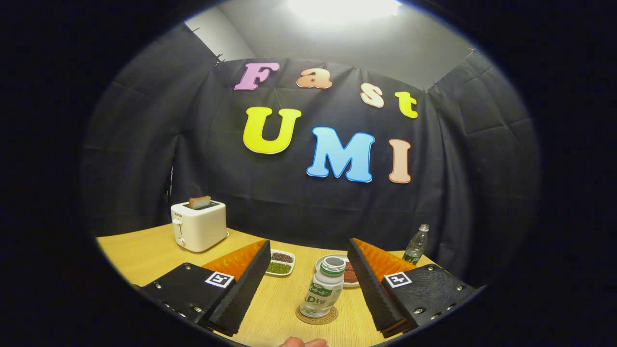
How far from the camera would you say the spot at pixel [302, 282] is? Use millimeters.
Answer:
Approx. 352 millimeters
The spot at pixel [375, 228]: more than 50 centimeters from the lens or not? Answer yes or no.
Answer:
Yes
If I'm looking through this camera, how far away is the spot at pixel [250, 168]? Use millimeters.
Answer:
Approx. 817 millimeters
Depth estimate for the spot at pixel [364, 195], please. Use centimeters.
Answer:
Approx. 79.8 centimeters
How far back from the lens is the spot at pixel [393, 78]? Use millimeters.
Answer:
Approx. 835 millimeters
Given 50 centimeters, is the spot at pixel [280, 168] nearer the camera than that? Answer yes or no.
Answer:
No
